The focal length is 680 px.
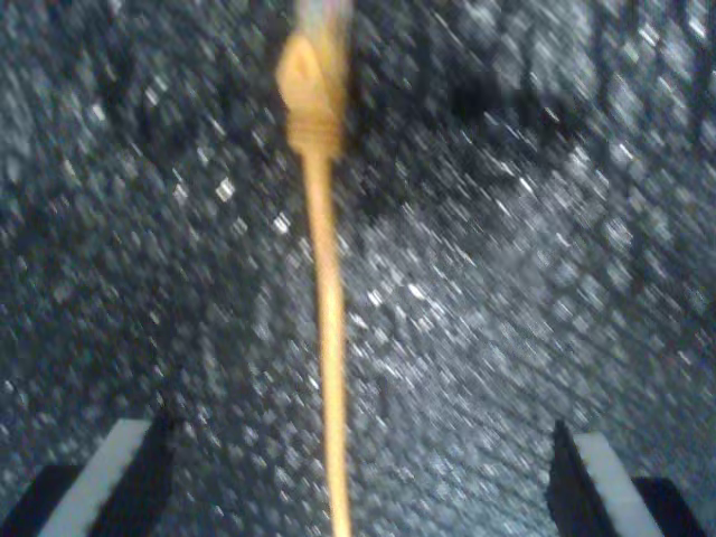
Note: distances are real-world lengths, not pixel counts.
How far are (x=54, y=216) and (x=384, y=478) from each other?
0.14 meters

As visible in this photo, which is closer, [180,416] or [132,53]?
[132,53]

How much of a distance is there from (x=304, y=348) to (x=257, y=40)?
0.10m

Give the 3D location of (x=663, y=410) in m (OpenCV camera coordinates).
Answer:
(0.106, 0.052, 0.245)

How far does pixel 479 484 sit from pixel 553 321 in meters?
0.07

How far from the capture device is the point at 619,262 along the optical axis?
0.21 metres

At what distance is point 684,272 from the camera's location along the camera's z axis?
21.9 centimetres

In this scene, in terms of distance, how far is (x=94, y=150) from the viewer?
0.594 feet

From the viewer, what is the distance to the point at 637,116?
0.628 ft

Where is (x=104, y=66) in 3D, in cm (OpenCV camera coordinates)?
(-6.5, -5.0, 17.1)

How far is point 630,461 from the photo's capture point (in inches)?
10.06

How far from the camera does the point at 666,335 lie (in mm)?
230

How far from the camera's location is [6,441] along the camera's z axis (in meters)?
0.22

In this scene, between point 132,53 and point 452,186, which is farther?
point 452,186

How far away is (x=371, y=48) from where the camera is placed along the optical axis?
17.5 cm

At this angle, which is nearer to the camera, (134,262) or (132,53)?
(132,53)

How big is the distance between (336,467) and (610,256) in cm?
11.8

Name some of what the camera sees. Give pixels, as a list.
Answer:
- cable (323, 335)
